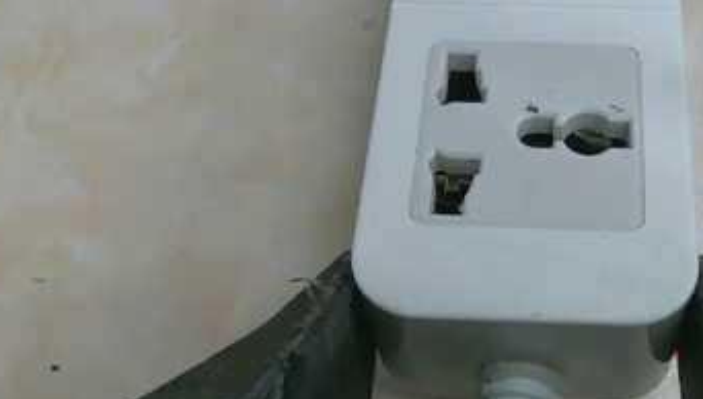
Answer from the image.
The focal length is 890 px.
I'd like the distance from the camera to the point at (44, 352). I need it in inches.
The depth is 6.7 inches.
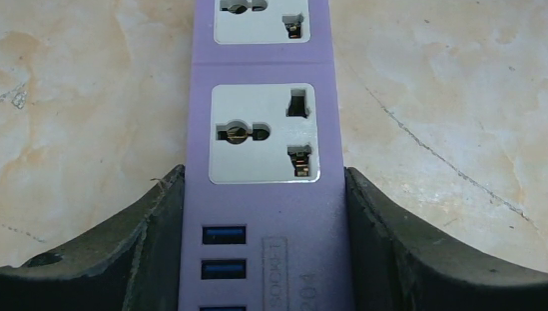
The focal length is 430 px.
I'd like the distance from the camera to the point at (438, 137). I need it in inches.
The depth is 6.6 inches.
